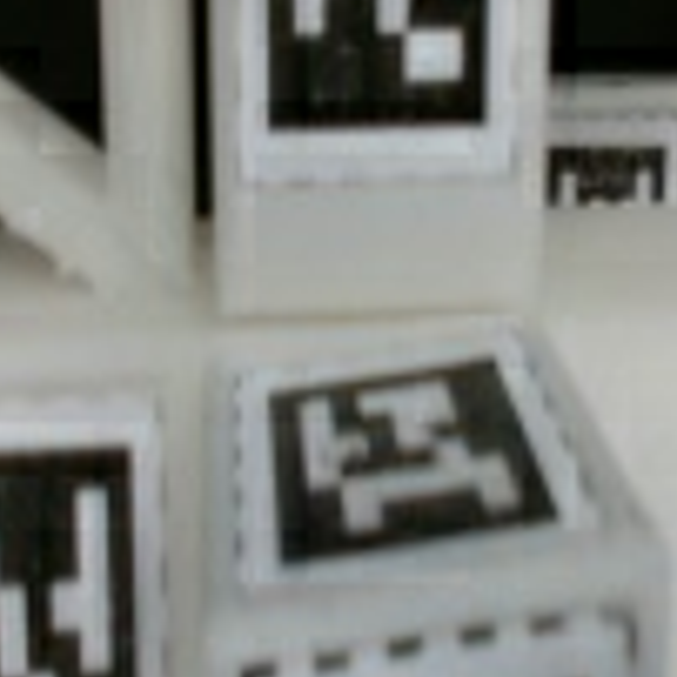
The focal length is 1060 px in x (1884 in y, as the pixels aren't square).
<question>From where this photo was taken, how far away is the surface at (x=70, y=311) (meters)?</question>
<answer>I'd say 0.101 m.</answer>
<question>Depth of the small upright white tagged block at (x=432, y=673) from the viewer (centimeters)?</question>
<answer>Estimated at 6.7 cm.</answer>
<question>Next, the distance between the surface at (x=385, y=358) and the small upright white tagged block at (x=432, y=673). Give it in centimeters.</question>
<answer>Just about 3.1 cm.</answer>
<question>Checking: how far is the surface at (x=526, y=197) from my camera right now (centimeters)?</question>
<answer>About 9.9 cm from the camera.</answer>
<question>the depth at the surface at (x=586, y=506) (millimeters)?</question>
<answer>Roughly 71 mm.</answer>
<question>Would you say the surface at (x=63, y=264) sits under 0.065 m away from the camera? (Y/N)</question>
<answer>N.</answer>
